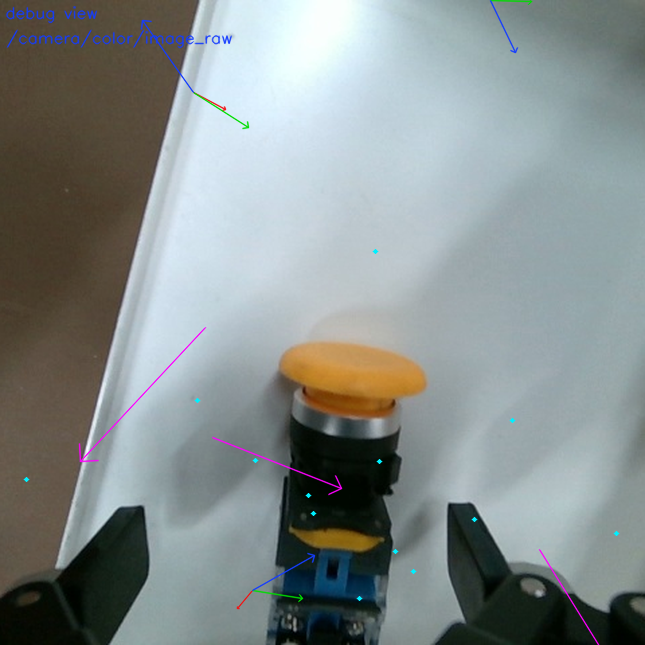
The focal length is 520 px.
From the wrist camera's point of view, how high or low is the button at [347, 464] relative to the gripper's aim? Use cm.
Up: 1.6 centimeters
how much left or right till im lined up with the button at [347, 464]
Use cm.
Right: 1.6 centimeters
